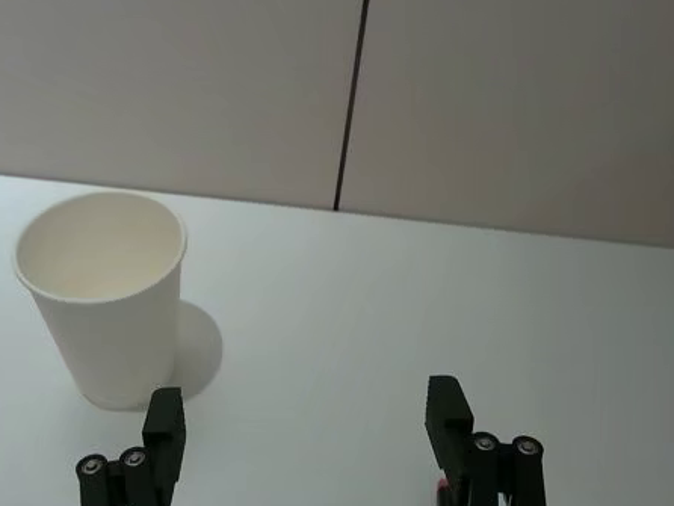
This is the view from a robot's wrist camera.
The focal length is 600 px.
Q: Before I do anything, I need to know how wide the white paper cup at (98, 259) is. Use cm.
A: 7.3 cm
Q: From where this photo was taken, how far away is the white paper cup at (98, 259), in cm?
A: 35.6 cm
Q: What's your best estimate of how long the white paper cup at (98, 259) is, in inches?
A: 4.9 in
